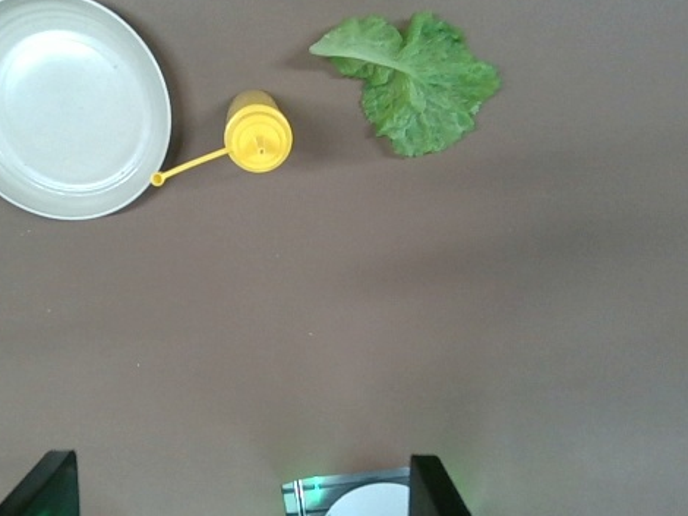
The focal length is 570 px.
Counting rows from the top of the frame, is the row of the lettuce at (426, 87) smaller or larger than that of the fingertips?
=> smaller
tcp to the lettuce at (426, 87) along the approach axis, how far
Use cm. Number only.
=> 36.1
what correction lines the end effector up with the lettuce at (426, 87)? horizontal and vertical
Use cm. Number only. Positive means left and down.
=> -13.9, -17.5
